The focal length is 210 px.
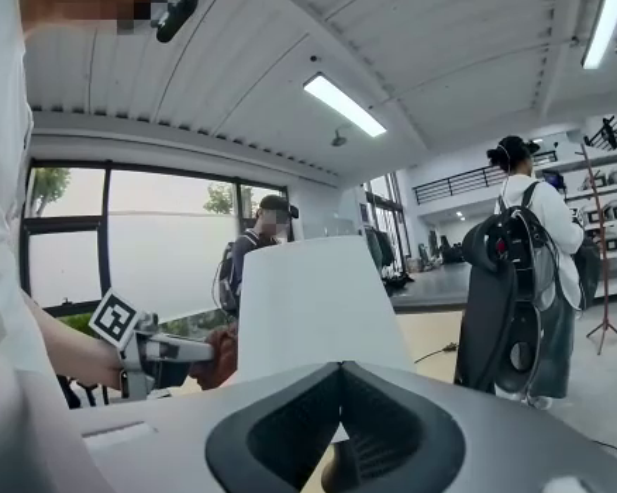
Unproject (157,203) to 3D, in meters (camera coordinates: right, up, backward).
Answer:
(-1.856, 0.532, -2.386)

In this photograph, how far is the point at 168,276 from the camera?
2.341 meters

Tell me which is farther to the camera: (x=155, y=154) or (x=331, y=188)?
(x=331, y=188)

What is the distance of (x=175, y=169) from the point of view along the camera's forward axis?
8.475 feet

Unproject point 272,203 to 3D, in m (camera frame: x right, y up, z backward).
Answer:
(-0.216, 0.256, -1.274)

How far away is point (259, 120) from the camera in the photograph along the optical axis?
2.440 meters

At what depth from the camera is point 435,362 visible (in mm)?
489

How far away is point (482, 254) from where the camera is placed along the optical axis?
44.6cm

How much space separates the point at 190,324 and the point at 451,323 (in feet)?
8.884

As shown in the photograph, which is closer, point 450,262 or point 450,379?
point 450,379

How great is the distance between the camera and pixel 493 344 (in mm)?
353

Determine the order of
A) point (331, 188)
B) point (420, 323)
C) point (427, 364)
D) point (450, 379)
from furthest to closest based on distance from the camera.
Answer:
point (331, 188) > point (420, 323) > point (427, 364) > point (450, 379)

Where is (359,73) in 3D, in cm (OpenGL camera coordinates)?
(40.3, 154.8, -158.7)

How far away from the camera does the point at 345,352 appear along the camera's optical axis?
0.165 m

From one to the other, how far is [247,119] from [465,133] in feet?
10.616

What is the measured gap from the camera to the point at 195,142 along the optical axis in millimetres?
2392

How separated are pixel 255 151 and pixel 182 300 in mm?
2239

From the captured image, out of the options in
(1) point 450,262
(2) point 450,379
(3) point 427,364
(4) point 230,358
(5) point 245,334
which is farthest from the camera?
(1) point 450,262

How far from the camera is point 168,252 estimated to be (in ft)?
7.870

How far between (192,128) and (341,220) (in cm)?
252.3

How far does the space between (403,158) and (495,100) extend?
1.761 meters

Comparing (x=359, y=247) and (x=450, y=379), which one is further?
(x=450, y=379)

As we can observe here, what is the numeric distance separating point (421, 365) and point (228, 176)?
3336 mm
